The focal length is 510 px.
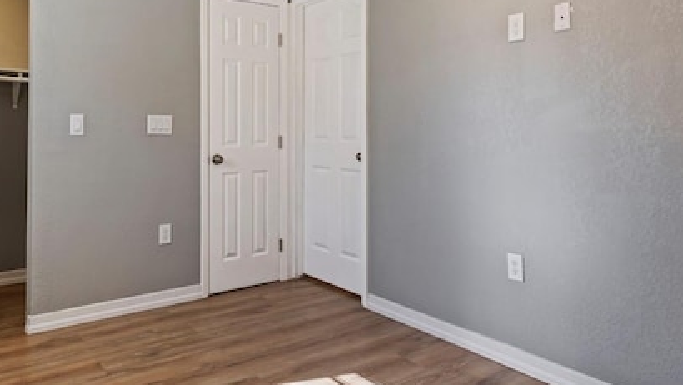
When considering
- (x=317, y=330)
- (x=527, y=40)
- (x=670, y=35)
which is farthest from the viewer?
(x=317, y=330)

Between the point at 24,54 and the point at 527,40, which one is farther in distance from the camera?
the point at 24,54

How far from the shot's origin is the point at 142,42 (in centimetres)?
311

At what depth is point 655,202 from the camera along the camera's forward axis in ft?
7.02

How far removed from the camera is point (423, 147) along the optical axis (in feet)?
9.75

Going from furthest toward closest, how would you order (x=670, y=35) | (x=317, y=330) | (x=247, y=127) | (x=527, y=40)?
(x=247, y=127) > (x=317, y=330) > (x=527, y=40) > (x=670, y=35)

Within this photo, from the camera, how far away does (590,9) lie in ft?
7.40

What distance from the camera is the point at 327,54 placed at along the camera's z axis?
360cm

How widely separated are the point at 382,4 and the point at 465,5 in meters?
0.62

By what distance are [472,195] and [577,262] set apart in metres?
0.58

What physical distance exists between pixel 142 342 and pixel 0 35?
2.40m

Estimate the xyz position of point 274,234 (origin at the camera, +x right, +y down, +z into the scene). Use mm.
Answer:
(-515, 309, 3859)

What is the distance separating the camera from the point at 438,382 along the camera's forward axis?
245 cm

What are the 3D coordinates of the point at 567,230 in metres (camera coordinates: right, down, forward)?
(0.98, 0.16, 2.41)

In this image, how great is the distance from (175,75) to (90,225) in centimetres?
110

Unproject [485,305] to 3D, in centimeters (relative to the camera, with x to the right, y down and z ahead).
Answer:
(71, 56, 275)

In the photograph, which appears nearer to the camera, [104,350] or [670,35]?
[670,35]

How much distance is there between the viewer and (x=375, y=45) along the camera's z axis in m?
3.21

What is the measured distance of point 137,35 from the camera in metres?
3.08

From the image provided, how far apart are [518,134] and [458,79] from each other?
1.47ft

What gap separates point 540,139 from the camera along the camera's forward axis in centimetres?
247

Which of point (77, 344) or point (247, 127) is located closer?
point (77, 344)

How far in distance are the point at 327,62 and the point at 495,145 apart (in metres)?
1.47
